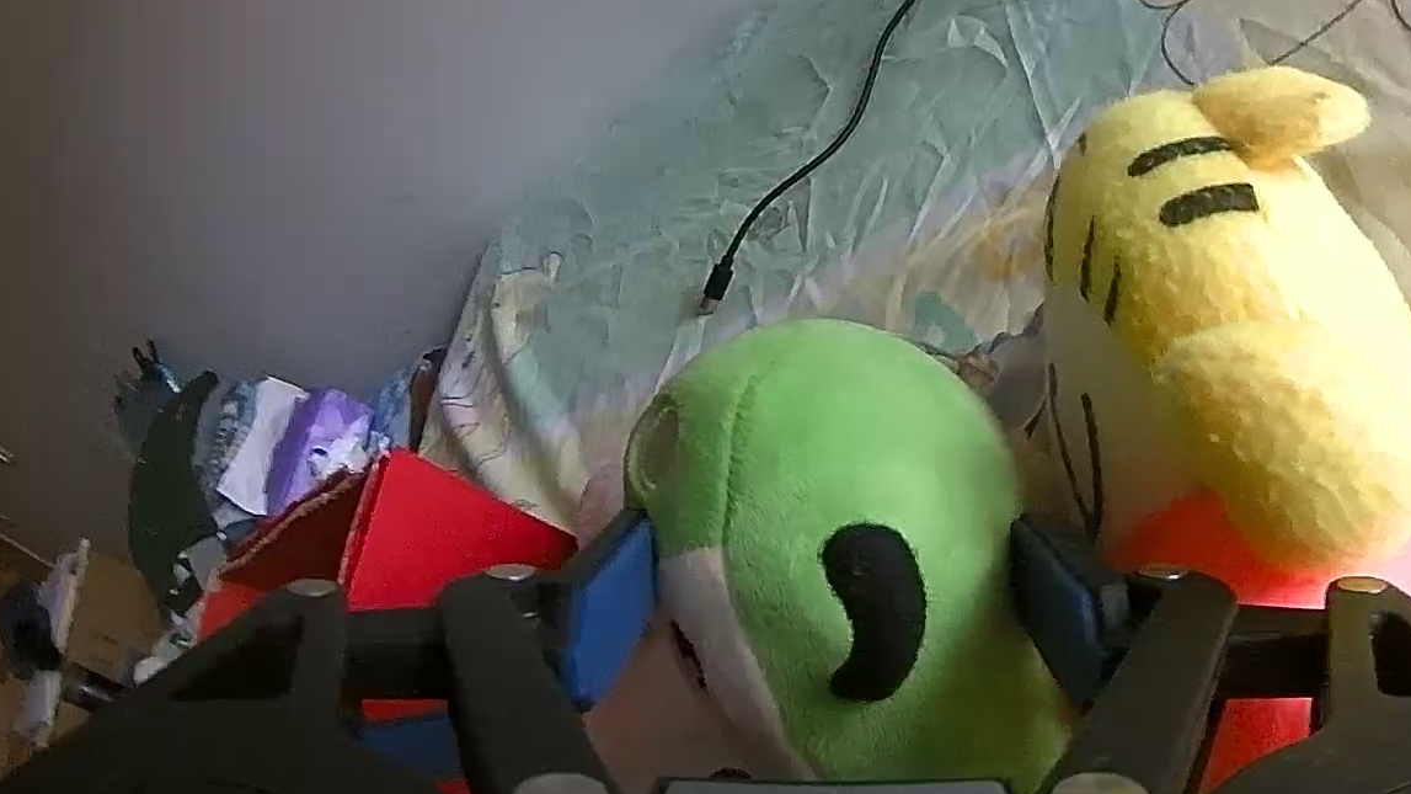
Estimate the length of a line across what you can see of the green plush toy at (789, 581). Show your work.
True size ≈ 5.1 cm
Opposite edges: (664, 607), (1007, 538)
Size in pixels = √((1007 - 664)² + (607 - 538)²) = 350 px
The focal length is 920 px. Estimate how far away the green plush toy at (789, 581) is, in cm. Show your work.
Distance from the camera = focal length × true size / size in pixels = 920 × 5.1 / 350 = 13.4 cm
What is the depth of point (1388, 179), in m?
0.229
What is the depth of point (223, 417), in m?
0.823
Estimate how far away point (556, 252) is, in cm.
64.5
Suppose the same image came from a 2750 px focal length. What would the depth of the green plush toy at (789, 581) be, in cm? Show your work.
Distance from the camera = focal length × true size / size in pixels = 2750 × 5.1 / 350 = 40.1 cm
